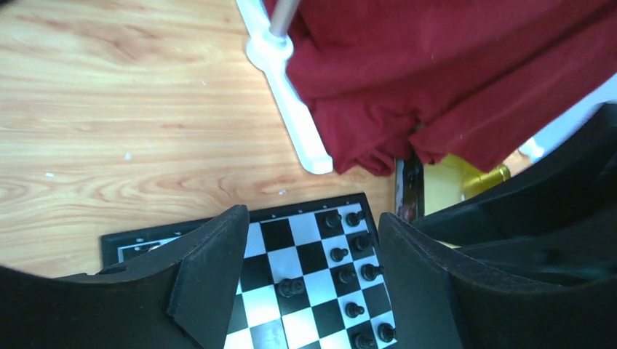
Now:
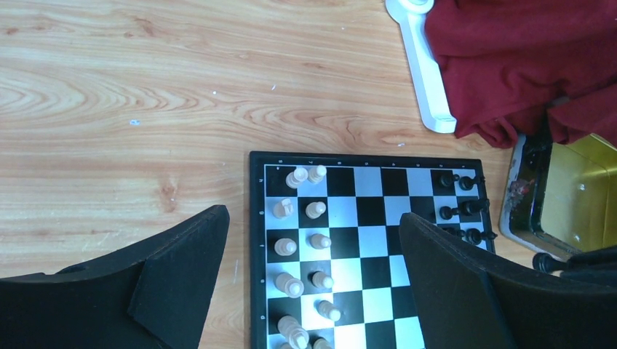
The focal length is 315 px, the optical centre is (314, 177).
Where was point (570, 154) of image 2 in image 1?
[447, 169]
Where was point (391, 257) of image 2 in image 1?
[285, 317]
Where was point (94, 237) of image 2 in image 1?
out of view
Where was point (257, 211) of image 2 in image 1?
hidden
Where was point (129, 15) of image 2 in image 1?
out of view
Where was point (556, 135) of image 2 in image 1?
[423, 158]
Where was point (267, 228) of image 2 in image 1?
hidden
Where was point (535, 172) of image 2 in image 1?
[415, 195]
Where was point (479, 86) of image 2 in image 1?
[348, 123]
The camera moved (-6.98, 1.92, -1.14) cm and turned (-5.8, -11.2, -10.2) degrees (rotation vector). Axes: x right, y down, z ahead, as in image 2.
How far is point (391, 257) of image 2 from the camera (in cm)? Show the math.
Same point in image 1: (285, 317)
Lens distortion: small
Without the rotation = (285, 317) rotated by (5.8, 11.2, 10.2) degrees = (326, 278)
Parallax in x = 326 − 391 = -65 px
Pixels from centre = 326 − 314 = 12 px
Depth = (focal length × move right − pixels from centre × move ahead) / parallax = (315 × (-6.98) − 12 × (-1.14)) / (-65) = (-2198.7 − (-13.68)) / (-65) = -2185.02 / (-65) = 33.6 cm
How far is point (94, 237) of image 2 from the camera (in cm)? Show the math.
Same point in image 1: out of view, so can't triangulate
Depth by eye ≈ 27.4 cm
